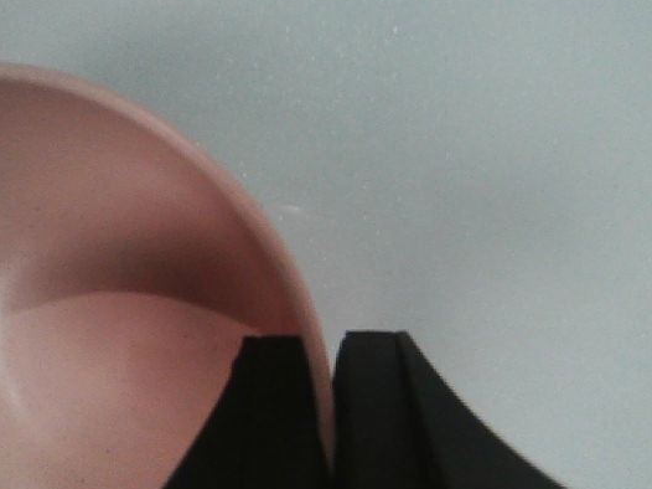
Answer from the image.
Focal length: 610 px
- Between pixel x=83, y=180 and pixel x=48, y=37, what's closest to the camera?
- Pixel x=83, y=180
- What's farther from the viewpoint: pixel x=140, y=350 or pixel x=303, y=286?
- Pixel x=303, y=286
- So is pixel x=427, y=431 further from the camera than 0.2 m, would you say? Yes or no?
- No
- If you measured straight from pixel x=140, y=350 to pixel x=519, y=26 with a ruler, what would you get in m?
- Approx. 0.176 m
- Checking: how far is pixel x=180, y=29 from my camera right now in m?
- Approx. 0.242 m
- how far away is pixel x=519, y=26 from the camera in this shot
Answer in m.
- Approx. 0.228 m
